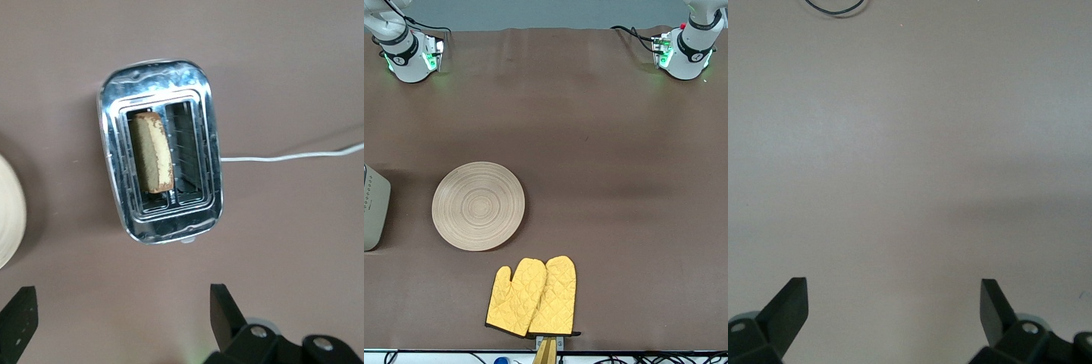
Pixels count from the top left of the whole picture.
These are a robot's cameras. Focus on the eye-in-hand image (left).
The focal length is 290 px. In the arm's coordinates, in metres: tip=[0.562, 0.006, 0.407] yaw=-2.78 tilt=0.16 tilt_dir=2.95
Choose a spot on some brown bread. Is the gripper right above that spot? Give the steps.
Brown bread: pixel (153, 151)
Spot straight below the gripper: (105, 171)
Gap right in the picture: about 0.058 m
Gap up in the picture: about 0.055 m
Picture right, in the arm's axes = (cos(yaw), sin(yaw)) = (cos(-2.78), sin(-2.78)) = (-0.935, -0.354)
Picture up, in the arm's axes = (-sin(yaw), cos(yaw)) = (0.354, -0.935)
Move = gap right * picture right + gap up * picture up = 0.058 * (-0.935, -0.354) + 0.055 * (0.354, -0.935) = (-0.035, -0.072) m
Target = tip + move = (0.562, 0.006) + (-0.035, -0.072) = (0.527, -0.066) m
Distance to move = sqrt((-0.035)^2 + (-0.072)^2) = 0.080 m
Lined up (within 0.02 m)? 0.080 >= 0.02, so no
